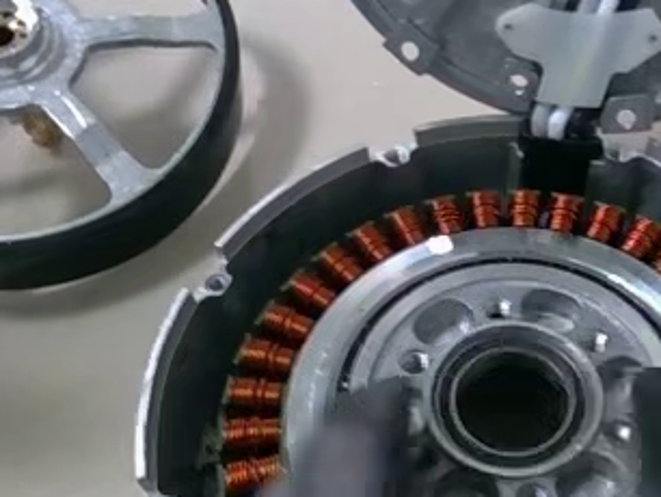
- closest to cam between point (407, 227) and point (178, 251)? Use a full sentence.
- In the depth comparison of point (407, 227) and point (178, 251), the closer one is point (407, 227).
- I need to know which is nearer the camera, point (167, 469) or point (20, 366). Use a full sentence.
- In this photo, of point (167, 469) and point (20, 366), the one closer to the camera is point (167, 469).
- How much is the distance from point (178, 251) to the motor housing at (389, 256)? [centimetres] A rough figure will do. Use a full sentence.
- The actual distance between point (178, 251) and the motor housing at (389, 256) is close to 6 centimetres.
- What depth does the camera see point (592, 452) at? [centimetres] A rough figure will do. Use a full sentence.
- The z-distance from the camera to point (592, 452) is 10 centimetres.
- From the camera's point of view, is the motor housing at (389, 256) more than 6.9 centimetres away?
- Yes.
- Please compute the straight-line distance between point (592, 452) and point (370, 199). [centimetres] A rough figure will do. Use a full sentence.
- The segment joining point (592, 452) and point (370, 199) has a length of 5 centimetres.
